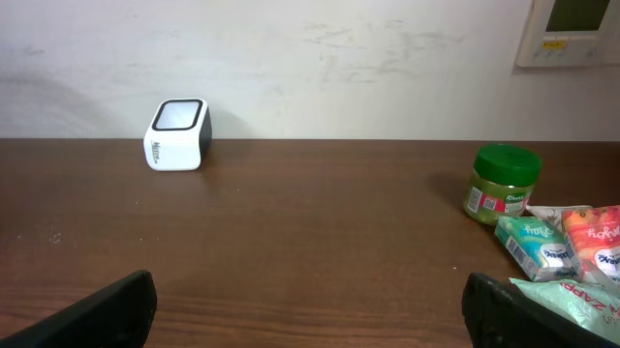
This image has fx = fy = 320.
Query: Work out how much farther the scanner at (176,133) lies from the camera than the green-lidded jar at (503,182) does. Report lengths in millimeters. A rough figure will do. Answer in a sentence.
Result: The difference in camera distance, the scanner at (176,133) minus the green-lidded jar at (503,182), is 150 mm.
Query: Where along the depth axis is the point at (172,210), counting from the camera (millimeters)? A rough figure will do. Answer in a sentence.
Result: Relative to the camera, the point at (172,210) sits at a depth of 426 mm.
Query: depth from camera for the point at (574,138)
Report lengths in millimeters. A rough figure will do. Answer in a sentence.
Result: The camera sees the point at (574,138) at a depth of 601 mm.
